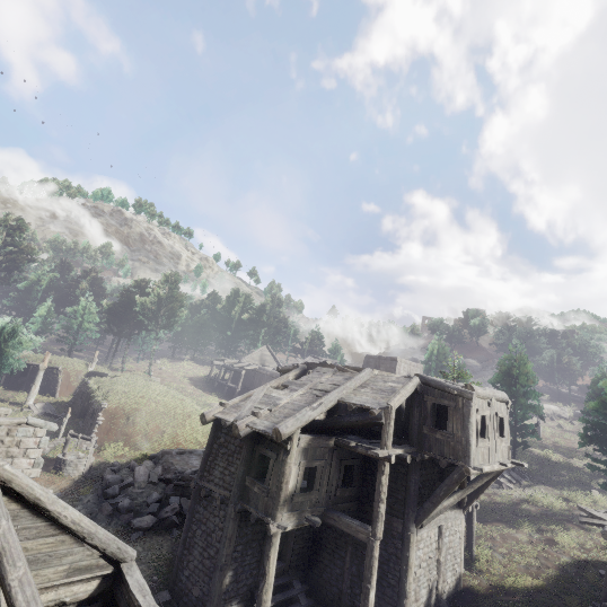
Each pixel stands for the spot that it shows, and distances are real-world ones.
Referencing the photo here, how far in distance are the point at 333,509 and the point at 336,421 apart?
3365 mm

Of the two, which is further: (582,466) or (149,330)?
(149,330)

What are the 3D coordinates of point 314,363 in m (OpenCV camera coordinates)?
(0.67, 3.42, 20.11)

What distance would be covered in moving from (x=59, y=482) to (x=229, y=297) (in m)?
60.6

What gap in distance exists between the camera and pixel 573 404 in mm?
74650

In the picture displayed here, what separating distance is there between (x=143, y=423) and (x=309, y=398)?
57.7 feet

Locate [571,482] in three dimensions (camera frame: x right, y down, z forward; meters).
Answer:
(23.05, 15.44, 29.85)

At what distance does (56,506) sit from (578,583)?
21.7 m

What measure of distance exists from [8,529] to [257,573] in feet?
33.9

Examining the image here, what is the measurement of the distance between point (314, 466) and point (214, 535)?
15.6 ft

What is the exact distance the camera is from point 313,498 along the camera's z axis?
1410cm

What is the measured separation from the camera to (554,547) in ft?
63.6

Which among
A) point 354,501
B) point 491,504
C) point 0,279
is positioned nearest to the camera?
point 354,501

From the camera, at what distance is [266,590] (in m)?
12.3

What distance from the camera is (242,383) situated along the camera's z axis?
50998 millimetres

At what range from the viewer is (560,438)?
47398 millimetres

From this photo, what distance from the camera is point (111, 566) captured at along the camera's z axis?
1037 cm

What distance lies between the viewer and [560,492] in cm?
2754

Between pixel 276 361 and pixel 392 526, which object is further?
pixel 276 361

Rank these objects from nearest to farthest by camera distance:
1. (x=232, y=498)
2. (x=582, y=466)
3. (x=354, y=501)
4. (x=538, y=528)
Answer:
(x=232, y=498) < (x=354, y=501) < (x=538, y=528) < (x=582, y=466)

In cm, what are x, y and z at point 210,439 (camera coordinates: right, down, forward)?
(-410, 614, 1658)

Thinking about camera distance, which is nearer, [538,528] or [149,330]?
[538,528]

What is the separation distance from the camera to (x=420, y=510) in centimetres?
1412
